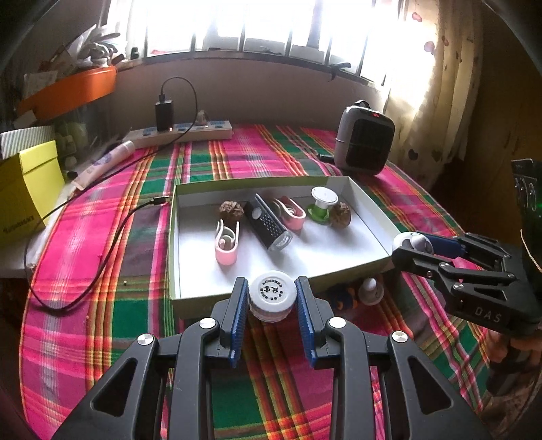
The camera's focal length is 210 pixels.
What distance separates the spot at 302,139 from the camera in centimetres? No need to be exact.
=> 50 cm
What distance separates the spot at 385,347 from the camera in centimetres? No need to be exact.
=> 6 cm
What distance separates the spot at 253,248 from the camera in centimetres? No need to be exact.
=> 21 cm
What distance separates the spot at 333,223 from the camera in centimetres? No need to be exact.
=> 25 cm
What distance separates the spot at 117,230 from the camera in centimetres? No need to be exact.
=> 20 cm
What distance separates the spot at 181,194 from the camera in centimetres? No need to be exact.
=> 23 cm
What is the distance between the spot at 181,194 and the spot at 333,223, measured point to point in centimetres? No need to be exact.
=> 19 cm
So how far away from us is the spot at 131,159 in this picture in centimetres? No need to be exact.
=> 33 cm
